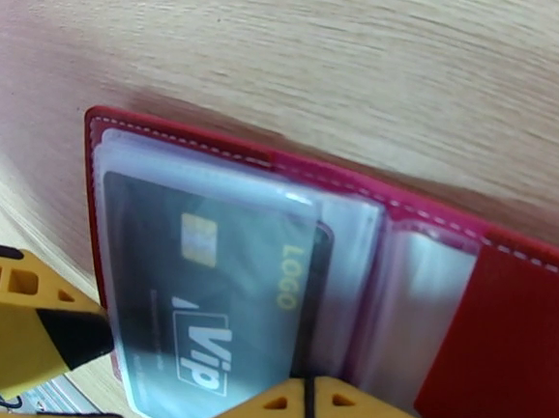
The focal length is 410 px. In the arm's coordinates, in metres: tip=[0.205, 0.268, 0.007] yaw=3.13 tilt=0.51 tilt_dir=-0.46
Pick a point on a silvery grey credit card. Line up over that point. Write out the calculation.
Silvery grey credit card: at (215, 278)
Spot straight below the gripper: (325, 384)
Error right in the image ≈ -0.021 m
Error up in the image ≈ 0.030 m
Image right, in the arm's axes = (cos(yaw), sin(yaw)) = (cos(3.13), sin(3.13)) = (-1.000, 0.012)
Image up, in the arm's axes = (-sin(yaw), cos(yaw)) = (-0.012, -1.000)
Move = error right × image right + error up × image up = -0.021 × (-1.000, 0.012) + 0.030 × (-0.012, -1.000) = (0.021, -0.030) m
Goal = tip + move = (0.205, 0.268) + (0.021, -0.030) = (0.226, 0.238) m
Distance to move = √(0.021² + (-0.030)²) = 0.037 m
Lined up already (within 0.02 m)? 0.037 ≥ 0.02, so no
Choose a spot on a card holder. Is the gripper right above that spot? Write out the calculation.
Card holder: at (538, 353)
Spot straight below the gripper: (325, 384)
Error right in the image ≈ 0.047 m
Error up in the image ≈ 0.025 m
Image right, in the arm's axes = (cos(yaw), sin(yaw)) = (cos(3.13), sin(3.13)) = (-1.000, 0.012)
Image up, in the arm's axes = (-sin(yaw), cos(yaw)) = (-0.012, -1.000)
Move = error right × image right + error up × image up = 0.047 × (-1.000, 0.012) + 0.025 × (-0.012, -1.000) = (-0.047, -0.024) m
Goal = tip + move = (0.205, 0.268) + (-0.047, -0.024) = (0.158, 0.244) m
Distance to move = √((-0.047)² + (-0.024)²) = 0.053 m
Lined up (within 0.02 m)? 0.053 ≥ 0.02, so no
